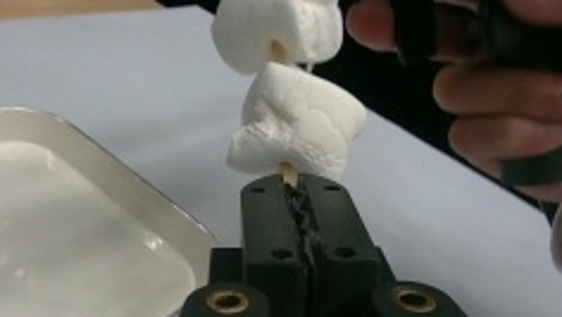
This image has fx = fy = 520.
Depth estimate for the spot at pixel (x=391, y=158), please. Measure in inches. Somewhere near 18.1 in.
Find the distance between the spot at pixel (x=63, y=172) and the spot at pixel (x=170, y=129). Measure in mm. Somewhere around 97 mm.
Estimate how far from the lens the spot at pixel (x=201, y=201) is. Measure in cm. Approximately 29.9 cm.
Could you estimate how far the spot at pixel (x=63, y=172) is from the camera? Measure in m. That's 0.267 m.
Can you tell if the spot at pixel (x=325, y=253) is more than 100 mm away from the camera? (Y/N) N
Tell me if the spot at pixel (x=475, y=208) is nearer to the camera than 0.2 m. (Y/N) N
